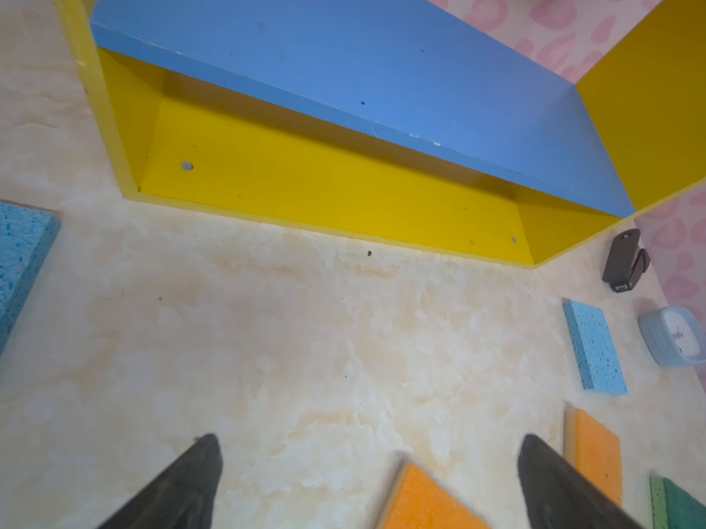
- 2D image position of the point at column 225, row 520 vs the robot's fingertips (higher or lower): Lower.
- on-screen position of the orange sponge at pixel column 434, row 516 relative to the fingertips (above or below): Below.
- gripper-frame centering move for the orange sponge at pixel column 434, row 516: 5.7 cm to the right, 19.1 cm down.
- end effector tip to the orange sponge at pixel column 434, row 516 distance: 21.6 cm.
